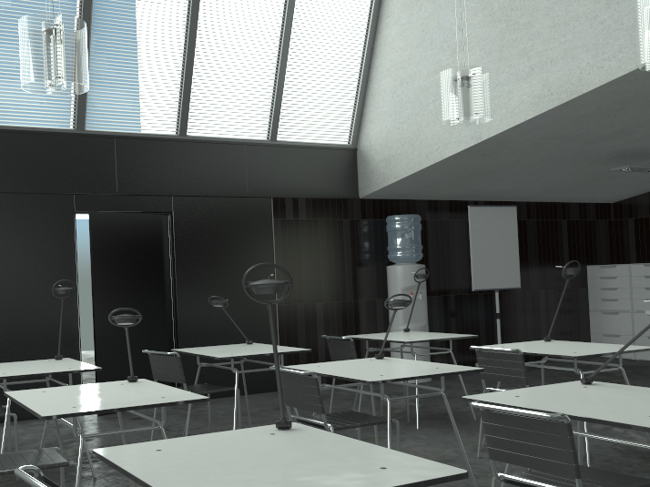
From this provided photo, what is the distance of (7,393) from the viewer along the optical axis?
3.74 meters

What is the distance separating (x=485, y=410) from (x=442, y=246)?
660cm

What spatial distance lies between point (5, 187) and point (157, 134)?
150 cm

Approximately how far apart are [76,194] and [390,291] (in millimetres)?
3402

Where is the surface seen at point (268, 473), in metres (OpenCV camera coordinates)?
(-0.15, 0.59, 2.04)

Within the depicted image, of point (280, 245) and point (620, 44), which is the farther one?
point (280, 245)

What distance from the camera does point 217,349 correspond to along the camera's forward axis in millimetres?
5835

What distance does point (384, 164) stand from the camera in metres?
8.41

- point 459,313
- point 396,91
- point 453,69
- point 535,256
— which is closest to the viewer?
point 453,69

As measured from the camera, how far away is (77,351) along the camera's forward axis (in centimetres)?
712

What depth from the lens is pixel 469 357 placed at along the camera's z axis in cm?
947

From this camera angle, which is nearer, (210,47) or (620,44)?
(620,44)

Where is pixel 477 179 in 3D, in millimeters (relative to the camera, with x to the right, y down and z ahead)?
(1604, -670, 8615)

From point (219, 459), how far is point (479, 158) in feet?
19.6

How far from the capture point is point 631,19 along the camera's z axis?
5.90 m

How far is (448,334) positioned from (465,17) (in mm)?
2917

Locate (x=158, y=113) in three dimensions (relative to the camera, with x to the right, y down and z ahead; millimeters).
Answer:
(-1574, -1232, 7617)

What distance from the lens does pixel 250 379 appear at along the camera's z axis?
8008 millimetres

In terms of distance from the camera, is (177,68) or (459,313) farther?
(459,313)

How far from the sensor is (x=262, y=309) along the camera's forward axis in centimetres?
811

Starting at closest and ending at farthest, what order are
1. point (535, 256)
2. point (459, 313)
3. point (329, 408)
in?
point (329, 408) < point (459, 313) < point (535, 256)

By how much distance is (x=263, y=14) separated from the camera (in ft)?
25.9

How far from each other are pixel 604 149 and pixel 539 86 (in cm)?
175
